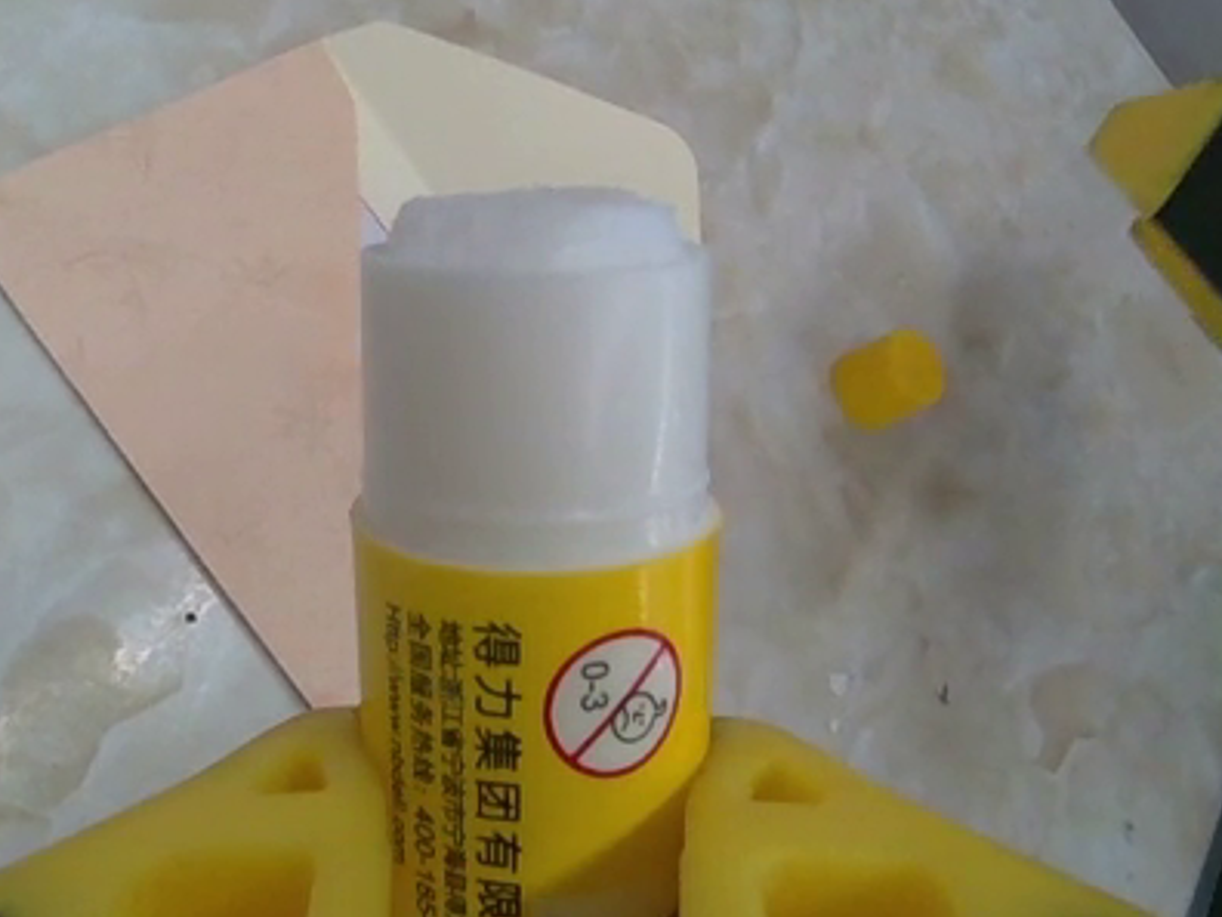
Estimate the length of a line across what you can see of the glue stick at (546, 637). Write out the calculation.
True size ≈ 2.3 cm
Edges: (362, 637), (711, 637)
Size in pixels = 711 − 362 = 349 px
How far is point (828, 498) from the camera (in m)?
0.366
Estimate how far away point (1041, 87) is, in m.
0.532
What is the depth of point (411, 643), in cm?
7.6
